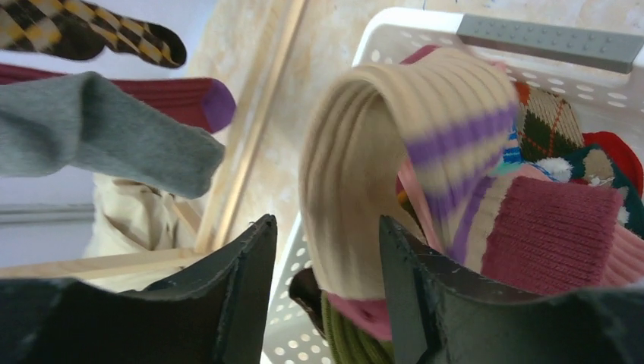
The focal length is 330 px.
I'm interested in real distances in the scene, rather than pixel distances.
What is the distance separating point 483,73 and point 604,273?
0.10 metres

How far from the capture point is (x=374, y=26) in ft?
0.71

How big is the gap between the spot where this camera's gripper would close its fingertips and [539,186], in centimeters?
9.9

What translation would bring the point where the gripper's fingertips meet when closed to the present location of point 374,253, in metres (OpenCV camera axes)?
(0.024, 0.018, 0.022)

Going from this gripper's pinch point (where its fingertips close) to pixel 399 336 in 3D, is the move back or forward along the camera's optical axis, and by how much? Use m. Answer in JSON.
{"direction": "back", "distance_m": 0.048}

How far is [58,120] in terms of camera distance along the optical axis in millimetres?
163

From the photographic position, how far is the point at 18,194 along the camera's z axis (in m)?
0.64

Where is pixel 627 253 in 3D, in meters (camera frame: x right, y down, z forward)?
(0.121, 0.029, 0.131)

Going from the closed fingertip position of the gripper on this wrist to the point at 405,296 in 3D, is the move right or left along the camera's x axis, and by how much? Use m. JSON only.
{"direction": "right", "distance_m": 0.022}

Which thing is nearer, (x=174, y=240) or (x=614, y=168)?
(x=614, y=168)

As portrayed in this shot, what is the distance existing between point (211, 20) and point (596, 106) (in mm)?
531

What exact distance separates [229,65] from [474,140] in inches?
16.69

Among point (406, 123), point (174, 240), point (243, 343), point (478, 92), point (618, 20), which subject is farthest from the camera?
point (174, 240)

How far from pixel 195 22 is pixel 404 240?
59.5 centimetres

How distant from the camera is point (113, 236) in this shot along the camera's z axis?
50.5 cm

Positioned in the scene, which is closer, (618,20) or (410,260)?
(410,260)

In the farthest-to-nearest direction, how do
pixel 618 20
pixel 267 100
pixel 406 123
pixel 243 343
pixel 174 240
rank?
1. pixel 174 240
2. pixel 267 100
3. pixel 618 20
4. pixel 406 123
5. pixel 243 343

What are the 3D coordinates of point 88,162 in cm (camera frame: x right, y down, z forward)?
(-13.6, -1.1, 18.5)

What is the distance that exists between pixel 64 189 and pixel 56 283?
83.1 centimetres

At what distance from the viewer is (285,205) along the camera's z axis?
15.48 inches

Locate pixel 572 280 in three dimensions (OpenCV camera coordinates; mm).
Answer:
(97, 39, 128)

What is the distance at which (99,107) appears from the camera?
0.585 ft

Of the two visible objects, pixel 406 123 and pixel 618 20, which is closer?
pixel 406 123

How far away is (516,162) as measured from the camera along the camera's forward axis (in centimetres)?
19.8

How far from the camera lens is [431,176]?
5.64 inches

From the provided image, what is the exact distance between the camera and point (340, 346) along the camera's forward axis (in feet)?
0.67

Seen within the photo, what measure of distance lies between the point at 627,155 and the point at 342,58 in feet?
0.82
